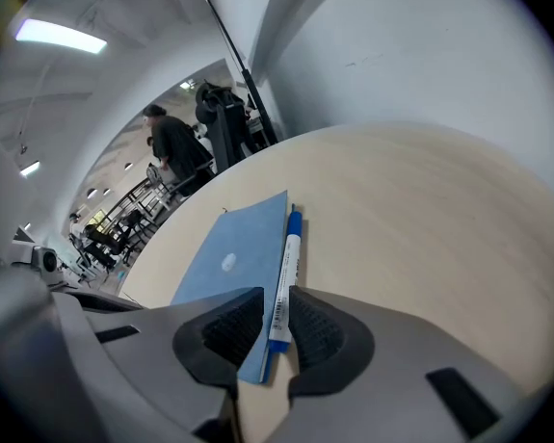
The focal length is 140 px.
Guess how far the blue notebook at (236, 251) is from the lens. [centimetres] Around 18.5 centimetres.
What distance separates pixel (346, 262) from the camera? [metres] 0.129 metres from the camera.
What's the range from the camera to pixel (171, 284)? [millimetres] It's roughly 192 millimetres from the lens.
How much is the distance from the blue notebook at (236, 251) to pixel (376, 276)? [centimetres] Straight line: 15.8 centimetres.
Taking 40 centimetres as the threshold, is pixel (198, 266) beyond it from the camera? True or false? False
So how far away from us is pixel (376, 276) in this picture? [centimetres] The depth is 10.8 centimetres.
